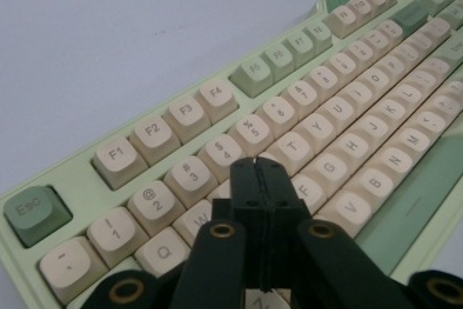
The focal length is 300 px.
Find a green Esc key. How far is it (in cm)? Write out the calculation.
Position in the image: (37, 214)
Endpoints: (22, 192), (49, 233)
Apparent size = √((49 - 22)² + (233 - 192)²) = 49 px
Actual size ≈ 1.9 cm
Distance from the camera = focal length × actual size / apparent size = 300 × 1.9 / 49 = 11.6 cm
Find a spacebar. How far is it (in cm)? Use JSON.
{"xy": [403, 217], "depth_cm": 12.9}
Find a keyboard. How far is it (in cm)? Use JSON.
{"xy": [369, 100], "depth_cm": 16.6}
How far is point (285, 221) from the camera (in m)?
0.075
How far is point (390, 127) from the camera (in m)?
0.158
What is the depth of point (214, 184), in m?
0.132
